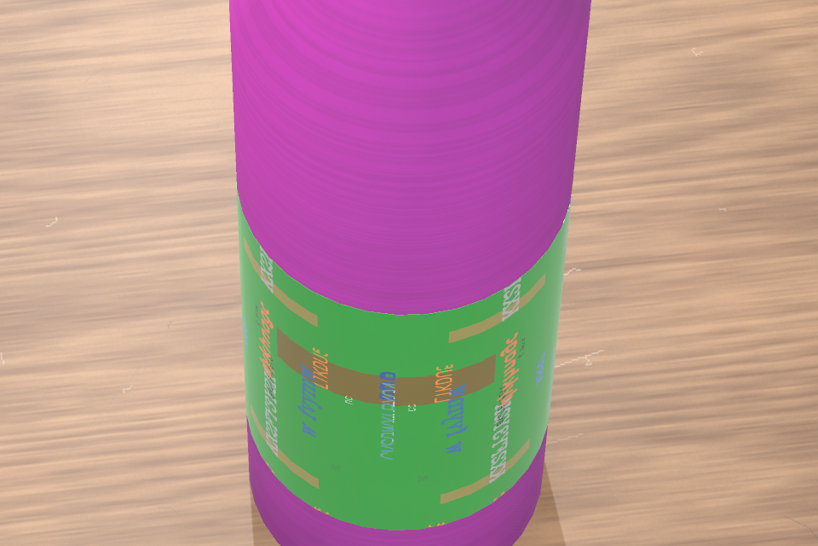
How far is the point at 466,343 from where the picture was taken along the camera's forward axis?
2.971ft

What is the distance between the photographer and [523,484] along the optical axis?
3.285 ft

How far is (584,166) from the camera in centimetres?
110.1

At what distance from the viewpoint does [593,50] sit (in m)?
1.12

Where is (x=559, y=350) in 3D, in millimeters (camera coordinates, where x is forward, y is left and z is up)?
(1064, -46, -24)

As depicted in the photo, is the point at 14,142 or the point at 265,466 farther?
the point at 14,142

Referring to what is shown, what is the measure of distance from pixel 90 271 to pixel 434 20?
294mm

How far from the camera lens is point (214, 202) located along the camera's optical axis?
1.09m

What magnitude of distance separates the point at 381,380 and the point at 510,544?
0.13m

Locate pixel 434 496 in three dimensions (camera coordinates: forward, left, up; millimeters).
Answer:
(970, -7, -62)

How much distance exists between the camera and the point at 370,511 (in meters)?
0.98

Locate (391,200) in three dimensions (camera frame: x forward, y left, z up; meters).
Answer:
(0.844, 0.004, 0.017)

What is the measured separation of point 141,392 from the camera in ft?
3.46

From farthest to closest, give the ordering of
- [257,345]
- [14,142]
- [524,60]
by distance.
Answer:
[14,142], [257,345], [524,60]

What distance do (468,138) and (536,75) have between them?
0.02 metres

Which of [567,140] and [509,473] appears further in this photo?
[509,473]

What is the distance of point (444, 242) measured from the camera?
2.826 ft

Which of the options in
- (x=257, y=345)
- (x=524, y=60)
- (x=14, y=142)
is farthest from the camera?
(x=14, y=142)

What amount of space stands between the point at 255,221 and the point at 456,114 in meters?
0.09

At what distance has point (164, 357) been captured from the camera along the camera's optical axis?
1060mm

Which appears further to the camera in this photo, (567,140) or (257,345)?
(257,345)

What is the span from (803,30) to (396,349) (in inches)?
11.10
